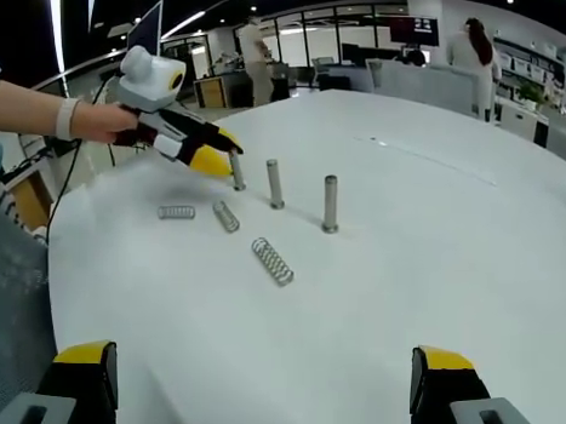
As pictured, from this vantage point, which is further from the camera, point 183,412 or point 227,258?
point 227,258

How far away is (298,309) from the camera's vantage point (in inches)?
7.25

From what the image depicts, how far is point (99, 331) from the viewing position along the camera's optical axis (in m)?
0.17

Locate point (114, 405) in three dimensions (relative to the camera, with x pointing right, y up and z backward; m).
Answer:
(-0.054, -0.062, -0.052)

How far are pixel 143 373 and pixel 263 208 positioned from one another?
8.55 inches

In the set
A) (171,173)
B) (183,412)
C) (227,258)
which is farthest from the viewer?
(171,173)

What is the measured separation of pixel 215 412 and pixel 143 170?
490 mm

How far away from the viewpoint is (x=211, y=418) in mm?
115

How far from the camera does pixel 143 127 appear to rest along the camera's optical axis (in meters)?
0.26

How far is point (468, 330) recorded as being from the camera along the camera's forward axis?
145 millimetres

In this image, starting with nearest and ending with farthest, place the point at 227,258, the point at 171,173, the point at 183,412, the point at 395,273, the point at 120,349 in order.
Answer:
the point at 183,412
the point at 120,349
the point at 395,273
the point at 227,258
the point at 171,173

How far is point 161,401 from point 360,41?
20.657 feet

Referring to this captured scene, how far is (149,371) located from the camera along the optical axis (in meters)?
0.14

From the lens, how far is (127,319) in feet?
0.59

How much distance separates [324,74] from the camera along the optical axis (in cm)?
442.9

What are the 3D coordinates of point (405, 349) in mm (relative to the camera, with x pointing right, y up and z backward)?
(88, -92, -145)

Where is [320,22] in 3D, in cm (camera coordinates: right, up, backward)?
(98.1, 444.0, -475.8)

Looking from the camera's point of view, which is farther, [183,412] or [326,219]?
[326,219]

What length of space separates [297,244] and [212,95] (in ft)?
17.27

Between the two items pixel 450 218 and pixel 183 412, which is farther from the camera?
pixel 450 218

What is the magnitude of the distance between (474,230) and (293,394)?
0.850ft

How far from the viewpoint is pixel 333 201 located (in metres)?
0.24

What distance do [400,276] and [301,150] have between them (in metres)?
0.30
